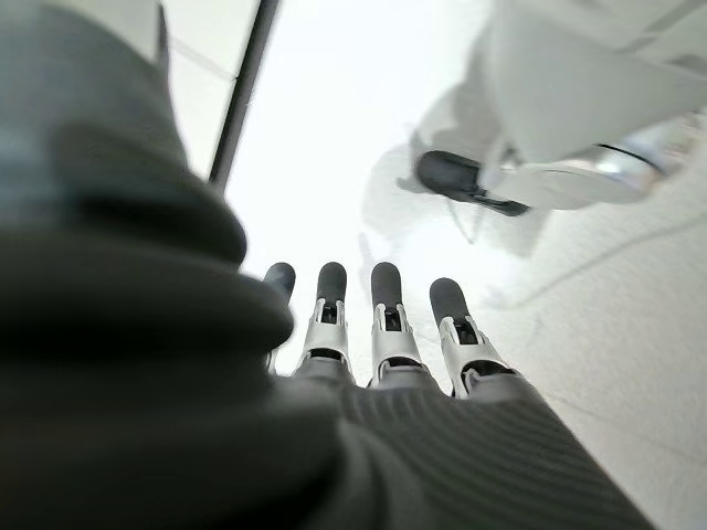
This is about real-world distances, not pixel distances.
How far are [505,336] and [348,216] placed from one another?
32.7 centimetres

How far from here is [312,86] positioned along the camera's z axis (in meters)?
0.595

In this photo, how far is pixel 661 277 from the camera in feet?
1.479

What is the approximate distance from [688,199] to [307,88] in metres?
0.594

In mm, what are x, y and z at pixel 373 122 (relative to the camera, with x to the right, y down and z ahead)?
(82, -253, 572)

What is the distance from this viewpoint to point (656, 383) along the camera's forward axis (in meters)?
0.466

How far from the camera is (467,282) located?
1.762 feet

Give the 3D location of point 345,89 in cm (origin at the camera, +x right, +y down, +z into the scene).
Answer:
(3.2, -31.3, 58.0)

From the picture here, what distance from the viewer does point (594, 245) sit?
1.546 feet

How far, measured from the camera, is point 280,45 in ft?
1.968

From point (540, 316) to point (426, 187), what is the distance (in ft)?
0.872

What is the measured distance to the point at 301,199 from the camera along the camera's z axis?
62.8 centimetres

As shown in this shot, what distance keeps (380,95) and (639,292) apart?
49.1 cm

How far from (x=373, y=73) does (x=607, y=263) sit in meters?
0.466

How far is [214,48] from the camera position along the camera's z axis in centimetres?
49.5

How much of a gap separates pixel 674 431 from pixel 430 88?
2.090ft

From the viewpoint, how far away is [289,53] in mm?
598

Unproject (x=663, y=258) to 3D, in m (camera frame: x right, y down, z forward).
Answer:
(0.464, -0.011, 0.447)
